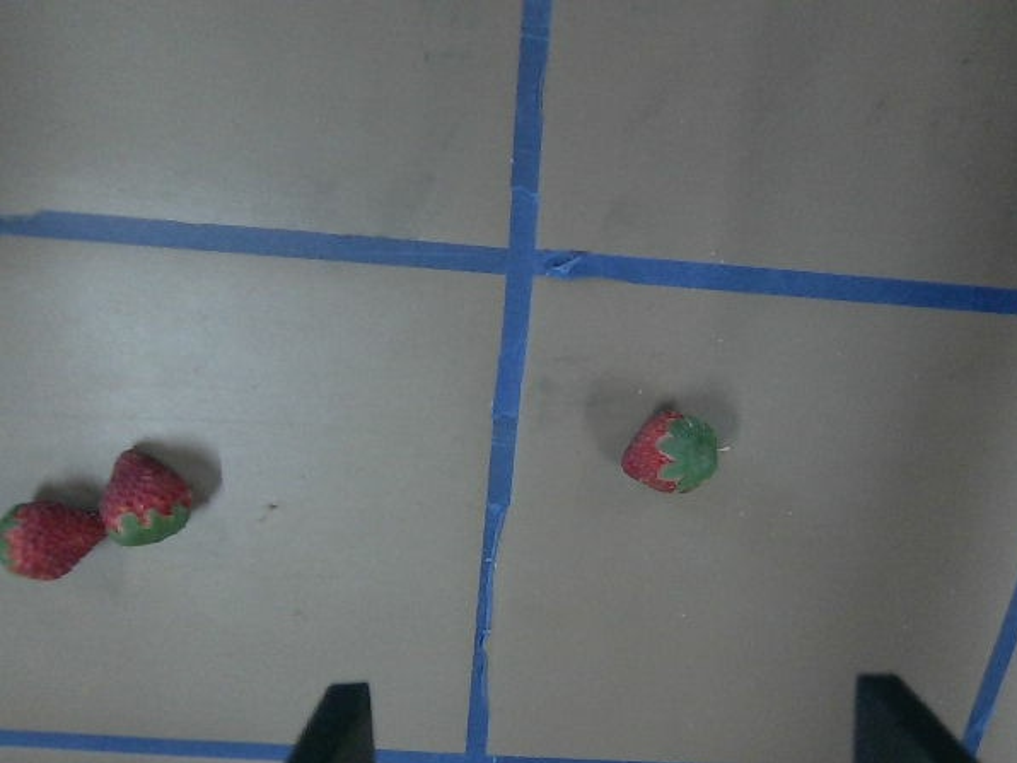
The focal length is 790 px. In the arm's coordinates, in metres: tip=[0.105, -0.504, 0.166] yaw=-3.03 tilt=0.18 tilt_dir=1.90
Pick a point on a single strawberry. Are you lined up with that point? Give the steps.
Single strawberry: at (674, 453)
Spot straight below the gripper: (565, 439)
Error right in the image ~ 0.039 m
Error up in the image ~ 0.003 m
Image right, in the arm's axes = (cos(yaw), sin(yaw)) = (cos(-3.03), sin(-3.03)) = (-0.994, -0.111)
Image up, in the arm's axes = (-sin(yaw), cos(yaw)) = (0.111, -0.994)
Move = error right * image right + error up * image up = 0.039 * (-0.994, -0.111) + 0.003 * (0.111, -0.994) = (-0.038, -0.007) m
Target = tip + move = (0.105, -0.504) + (-0.038, -0.007) = (0.067, -0.511) m
Length of the move = sqrt((-0.038)**2 + (-0.007)**2) = 0.039 m
Lined up (within 0.02 m)? 0.039 >= 0.02, so no
